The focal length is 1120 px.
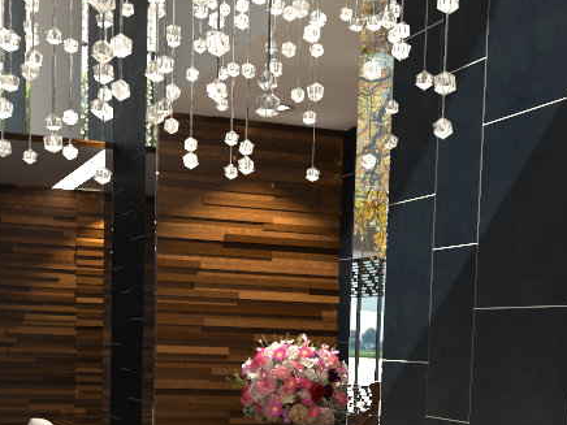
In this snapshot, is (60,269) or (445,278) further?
(60,269)

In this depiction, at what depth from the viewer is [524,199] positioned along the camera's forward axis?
3.29 metres

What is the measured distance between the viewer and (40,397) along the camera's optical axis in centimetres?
1128

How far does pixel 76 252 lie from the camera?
37.9 feet

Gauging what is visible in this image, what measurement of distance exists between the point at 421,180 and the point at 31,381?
320 inches

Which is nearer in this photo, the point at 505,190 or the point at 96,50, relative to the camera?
the point at 96,50

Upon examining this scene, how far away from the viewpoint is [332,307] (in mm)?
7825

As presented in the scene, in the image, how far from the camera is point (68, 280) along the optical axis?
37.7ft

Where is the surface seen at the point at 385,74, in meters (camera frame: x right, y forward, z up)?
(0.37, 4.27, 0.48)

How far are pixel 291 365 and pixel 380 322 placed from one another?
2.61 m

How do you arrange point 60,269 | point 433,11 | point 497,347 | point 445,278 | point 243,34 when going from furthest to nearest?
point 60,269, point 243,34, point 433,11, point 445,278, point 497,347

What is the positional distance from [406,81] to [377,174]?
1.18ft

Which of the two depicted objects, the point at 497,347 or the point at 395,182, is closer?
the point at 497,347

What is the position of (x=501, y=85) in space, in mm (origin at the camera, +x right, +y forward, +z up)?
(649, 3485, 367)

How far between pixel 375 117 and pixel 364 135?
0.34 feet

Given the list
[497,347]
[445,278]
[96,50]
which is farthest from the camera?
[445,278]

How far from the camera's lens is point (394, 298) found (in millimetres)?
4043

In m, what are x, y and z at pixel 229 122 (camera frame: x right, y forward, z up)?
(-0.35, 7.67, 0.56)

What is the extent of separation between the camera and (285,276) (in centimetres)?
773

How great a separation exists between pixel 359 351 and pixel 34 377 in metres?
7.61

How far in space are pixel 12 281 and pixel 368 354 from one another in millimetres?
7688

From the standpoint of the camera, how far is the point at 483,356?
342 cm

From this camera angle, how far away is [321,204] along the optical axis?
7.87 meters
